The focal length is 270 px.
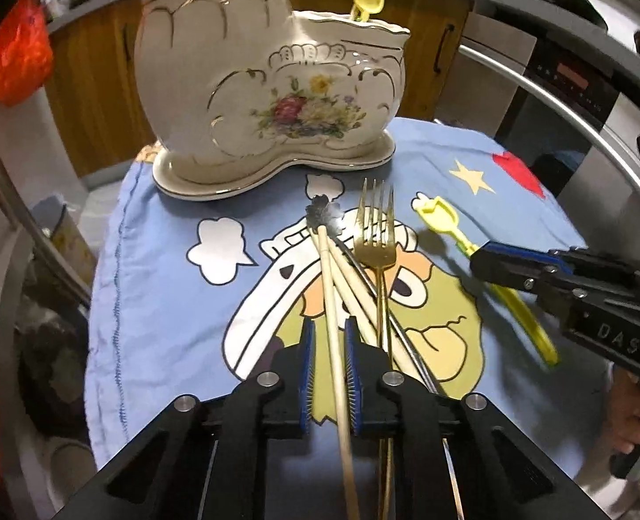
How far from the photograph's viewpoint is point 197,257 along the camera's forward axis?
0.478ft

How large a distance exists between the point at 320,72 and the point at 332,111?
2.7 centimetres

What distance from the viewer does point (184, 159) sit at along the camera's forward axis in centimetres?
14.0

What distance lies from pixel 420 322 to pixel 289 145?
134 mm

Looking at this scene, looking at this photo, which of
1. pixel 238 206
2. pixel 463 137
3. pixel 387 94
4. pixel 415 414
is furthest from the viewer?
pixel 463 137

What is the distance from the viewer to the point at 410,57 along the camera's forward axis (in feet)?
1.946

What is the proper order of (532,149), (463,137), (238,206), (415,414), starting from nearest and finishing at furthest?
(415,414), (238,206), (463,137), (532,149)

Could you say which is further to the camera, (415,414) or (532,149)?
(532,149)

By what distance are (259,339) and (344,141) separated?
12.9 centimetres

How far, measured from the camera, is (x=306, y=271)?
5.85 inches

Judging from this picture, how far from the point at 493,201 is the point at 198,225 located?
0.807 feet

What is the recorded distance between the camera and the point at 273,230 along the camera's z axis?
0.532 ft

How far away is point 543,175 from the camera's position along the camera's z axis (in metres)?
0.386

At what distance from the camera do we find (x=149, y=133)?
799 millimetres

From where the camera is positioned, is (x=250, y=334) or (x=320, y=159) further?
(x=320, y=159)

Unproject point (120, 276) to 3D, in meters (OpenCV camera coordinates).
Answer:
(-0.117, 0.010, 0.127)

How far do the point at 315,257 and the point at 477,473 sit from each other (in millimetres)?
131

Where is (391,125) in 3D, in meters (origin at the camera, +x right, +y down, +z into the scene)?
(0.075, -0.144, 0.259)

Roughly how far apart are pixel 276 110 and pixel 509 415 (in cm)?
21.2

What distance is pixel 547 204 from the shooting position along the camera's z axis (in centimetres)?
23.0

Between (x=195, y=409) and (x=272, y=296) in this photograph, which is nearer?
(x=195, y=409)

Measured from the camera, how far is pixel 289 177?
0.615 ft

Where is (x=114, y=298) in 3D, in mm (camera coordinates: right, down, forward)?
(-116, 21, 119)
